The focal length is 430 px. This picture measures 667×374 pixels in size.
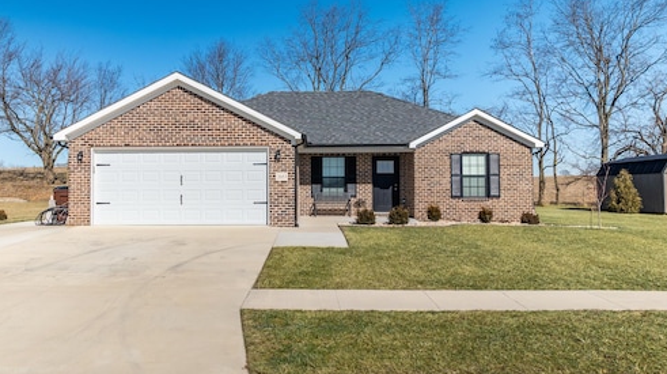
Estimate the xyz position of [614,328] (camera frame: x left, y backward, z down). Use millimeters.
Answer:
(-3114, -5186, 1568)

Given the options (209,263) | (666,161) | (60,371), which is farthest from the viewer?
(666,161)

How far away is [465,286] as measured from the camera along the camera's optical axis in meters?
7.06

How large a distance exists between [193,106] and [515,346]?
1136cm

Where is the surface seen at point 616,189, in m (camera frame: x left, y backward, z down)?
(-14.78, -24.22, 0.10)

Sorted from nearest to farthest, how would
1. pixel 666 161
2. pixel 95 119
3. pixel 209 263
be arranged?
pixel 209 263 → pixel 95 119 → pixel 666 161

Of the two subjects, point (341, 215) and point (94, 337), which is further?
point (341, 215)

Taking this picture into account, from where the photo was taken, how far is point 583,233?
13181mm

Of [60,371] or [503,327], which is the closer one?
[60,371]

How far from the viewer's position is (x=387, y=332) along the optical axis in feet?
15.7

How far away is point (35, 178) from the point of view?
125ft

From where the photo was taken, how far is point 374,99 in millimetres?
21211

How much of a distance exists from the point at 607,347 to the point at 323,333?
9.20ft

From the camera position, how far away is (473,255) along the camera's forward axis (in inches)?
380

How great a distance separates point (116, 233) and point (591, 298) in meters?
11.0

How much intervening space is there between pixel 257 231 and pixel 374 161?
6.84 meters

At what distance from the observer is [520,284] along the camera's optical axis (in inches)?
285

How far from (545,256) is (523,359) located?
6.14m

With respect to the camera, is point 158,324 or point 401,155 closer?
point 158,324

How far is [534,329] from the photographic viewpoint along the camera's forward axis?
5.05m

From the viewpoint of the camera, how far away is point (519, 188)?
16744mm

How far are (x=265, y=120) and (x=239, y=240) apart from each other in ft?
13.4

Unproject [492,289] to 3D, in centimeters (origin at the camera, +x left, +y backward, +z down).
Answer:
(-241, -695, 156)
